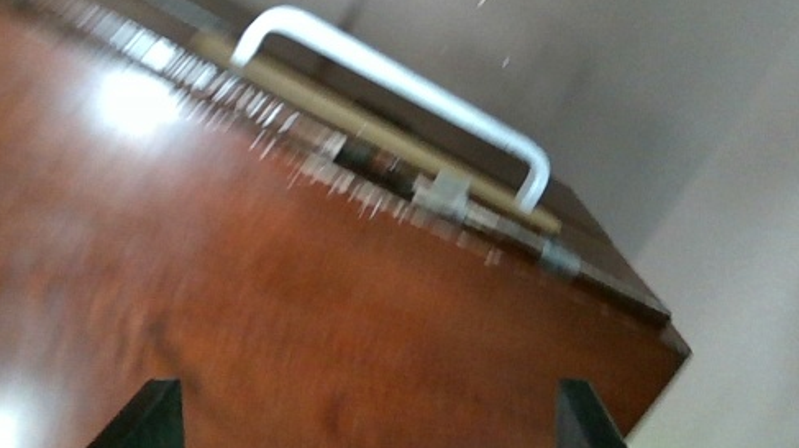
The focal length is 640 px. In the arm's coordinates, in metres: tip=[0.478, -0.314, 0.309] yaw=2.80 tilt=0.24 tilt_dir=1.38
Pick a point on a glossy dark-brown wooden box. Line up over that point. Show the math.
Glossy dark-brown wooden box: pixel (369, 368)
Going straight down, the gripper lands at: (375, 219)
Offset right in the image ≈ -0.005 m
Offset up in the image ≈ -0.074 m
Image right, in the arm's axes = (cos(yaw), sin(yaw)) = (cos(2.80), sin(2.80)) = (-0.942, 0.335)
Image up, in the arm's axes = (-sin(yaw), cos(yaw)) = (-0.335, -0.942)
Move = offset right × image right + offset up × image up = -0.005 × (-0.942, 0.335) + (-0.074) × (-0.335, -0.942) = (0.029, 0.068) m
Target = tip + move = (0.478, -0.314) + (0.029, 0.068) = (0.507, -0.246) m
Length of the move = √(0.029² + 0.068²) = 0.074 m
Lined up already (within 0.02 m)? 0.074 ≥ 0.02, so no
